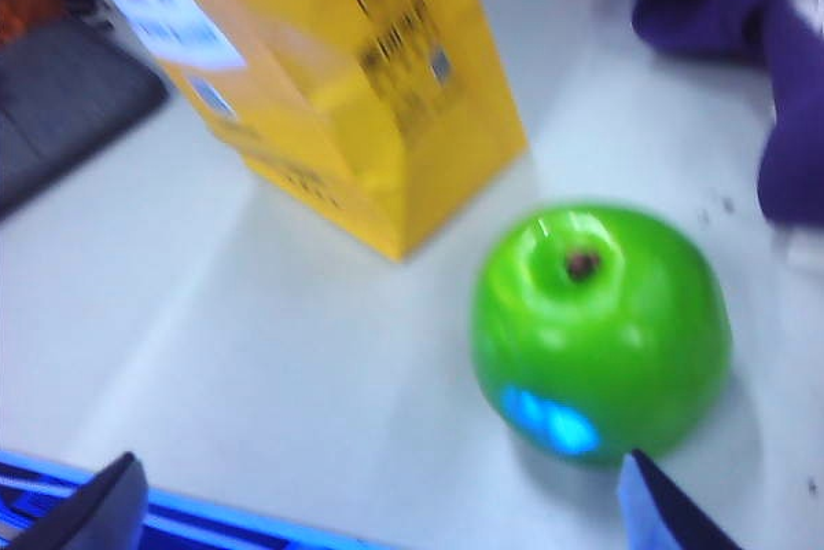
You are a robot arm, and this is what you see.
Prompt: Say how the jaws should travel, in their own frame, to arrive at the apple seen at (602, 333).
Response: 50 mm to the right; 30 mm down; 64 mm forward.

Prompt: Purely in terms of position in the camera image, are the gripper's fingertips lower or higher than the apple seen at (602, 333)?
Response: Lower.

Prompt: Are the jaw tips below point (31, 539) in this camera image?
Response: No.

